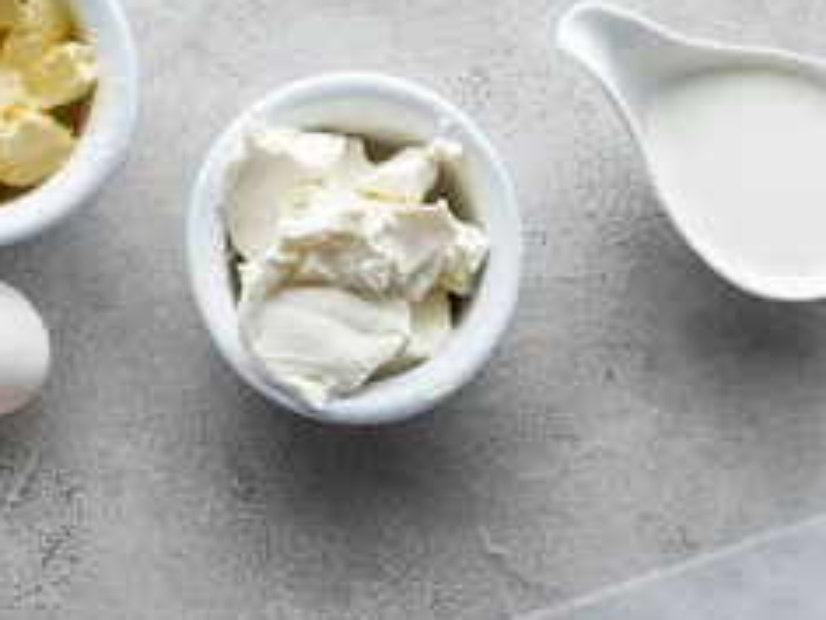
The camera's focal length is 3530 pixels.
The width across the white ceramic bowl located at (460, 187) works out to 105 mm.
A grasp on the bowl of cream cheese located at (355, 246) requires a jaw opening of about 102 mm.
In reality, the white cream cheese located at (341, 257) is 78 mm wide.
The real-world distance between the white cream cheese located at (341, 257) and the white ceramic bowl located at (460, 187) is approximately 50 mm.
